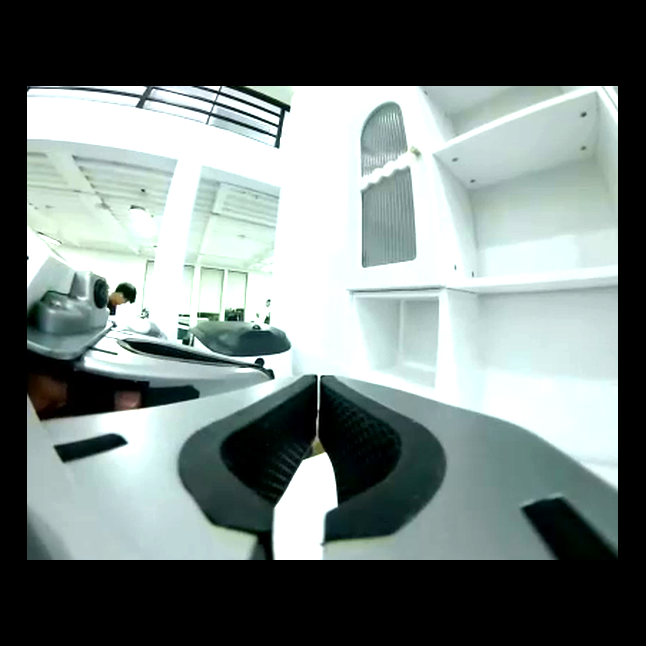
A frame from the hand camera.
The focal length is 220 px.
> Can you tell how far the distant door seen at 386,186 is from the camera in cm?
Depth: 49.4 cm.
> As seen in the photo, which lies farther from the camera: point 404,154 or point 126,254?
It would be point 126,254.
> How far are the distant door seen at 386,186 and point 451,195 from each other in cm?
roughly 17.1 cm
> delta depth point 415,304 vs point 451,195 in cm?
The gap is 27.9 cm.
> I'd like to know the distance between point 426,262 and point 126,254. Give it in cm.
I get 568.2 cm.
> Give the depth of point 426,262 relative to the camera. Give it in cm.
Roughly 42.1 cm.
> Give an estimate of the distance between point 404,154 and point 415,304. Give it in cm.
Around 47.1 cm, point to point.
